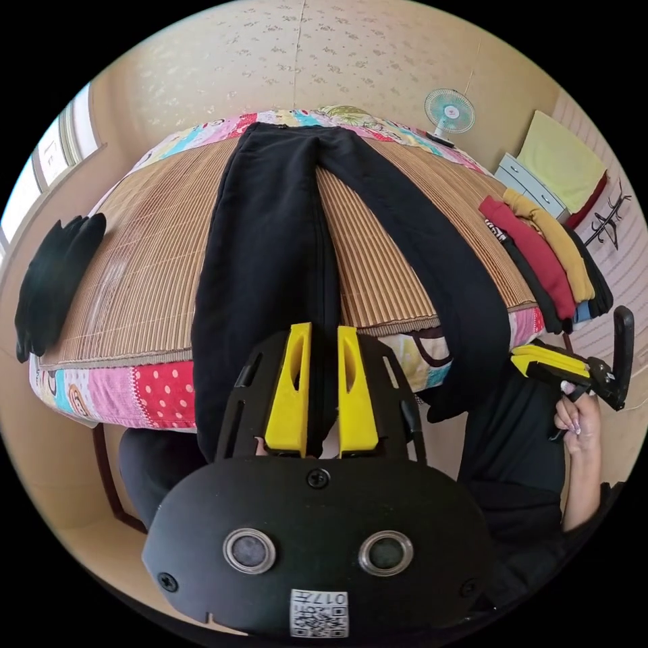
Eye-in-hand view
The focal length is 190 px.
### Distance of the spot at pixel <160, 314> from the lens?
19.4 cm.

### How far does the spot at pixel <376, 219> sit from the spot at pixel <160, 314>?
36.2 cm.

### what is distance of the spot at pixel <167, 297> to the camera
20.4 cm.

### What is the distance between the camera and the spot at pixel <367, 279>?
23.5 cm.

